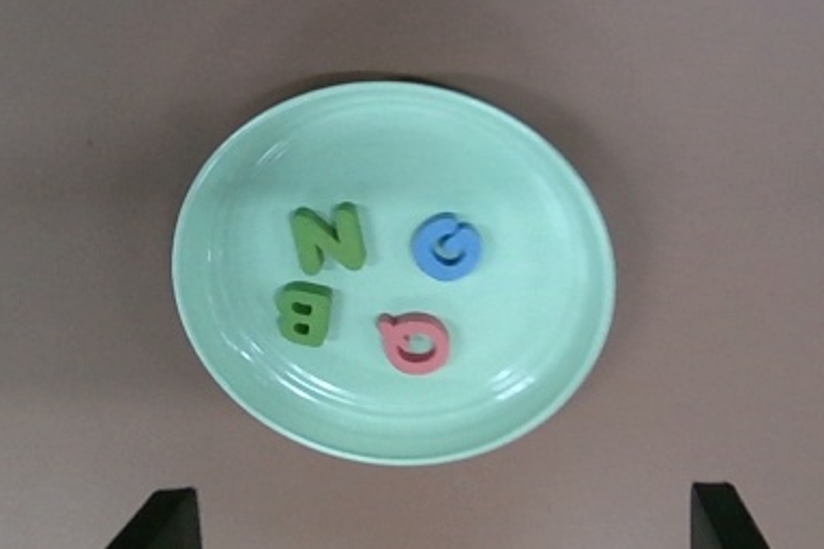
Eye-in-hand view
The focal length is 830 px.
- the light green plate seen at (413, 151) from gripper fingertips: 0.222 m
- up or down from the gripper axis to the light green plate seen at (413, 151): up
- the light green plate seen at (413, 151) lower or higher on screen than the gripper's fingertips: higher
